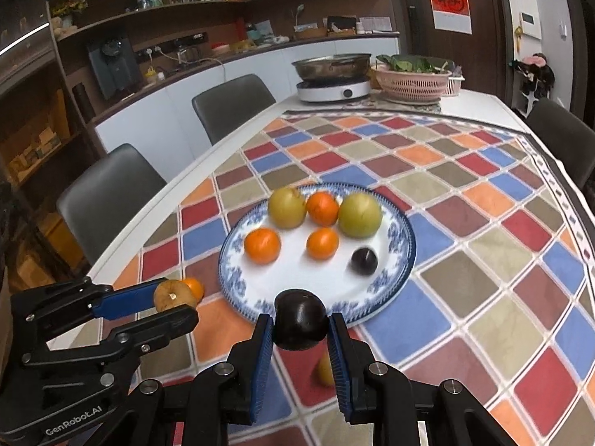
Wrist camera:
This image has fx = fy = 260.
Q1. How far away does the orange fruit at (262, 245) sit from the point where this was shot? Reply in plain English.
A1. As far as I can tell, the orange fruit at (262, 245) is 0.260 meters from the camera.

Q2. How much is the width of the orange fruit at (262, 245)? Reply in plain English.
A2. A grasp on the orange fruit at (262, 245) requires a jaw opening of about 0.038 meters.

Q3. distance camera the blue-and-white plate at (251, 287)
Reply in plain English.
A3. In camera coordinates, the blue-and-white plate at (251, 287) has a depth of 0.254 meters.

